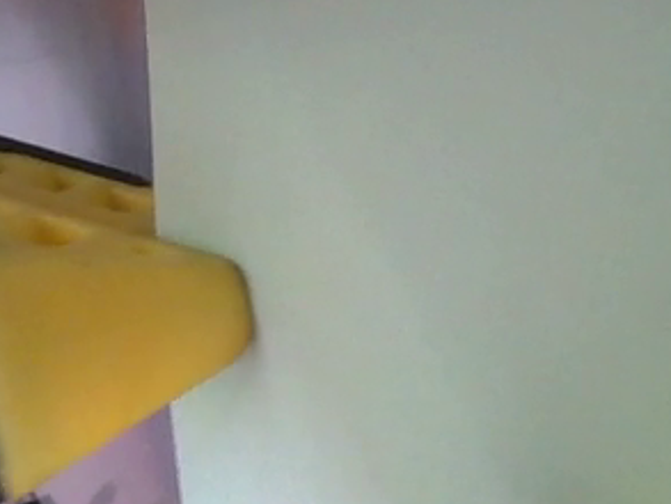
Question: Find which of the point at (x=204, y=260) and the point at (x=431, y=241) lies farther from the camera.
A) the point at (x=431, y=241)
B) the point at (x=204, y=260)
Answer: B) the point at (x=204, y=260)

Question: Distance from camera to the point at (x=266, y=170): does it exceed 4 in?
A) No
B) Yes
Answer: B) Yes

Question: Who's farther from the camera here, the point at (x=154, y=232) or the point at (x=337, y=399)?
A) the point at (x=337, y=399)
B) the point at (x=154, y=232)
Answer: B) the point at (x=154, y=232)

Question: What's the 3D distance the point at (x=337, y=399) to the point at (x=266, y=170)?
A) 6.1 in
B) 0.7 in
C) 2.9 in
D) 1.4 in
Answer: D) 1.4 in

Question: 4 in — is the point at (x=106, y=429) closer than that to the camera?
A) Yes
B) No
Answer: B) No

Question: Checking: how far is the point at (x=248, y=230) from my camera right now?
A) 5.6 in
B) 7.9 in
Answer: A) 5.6 in

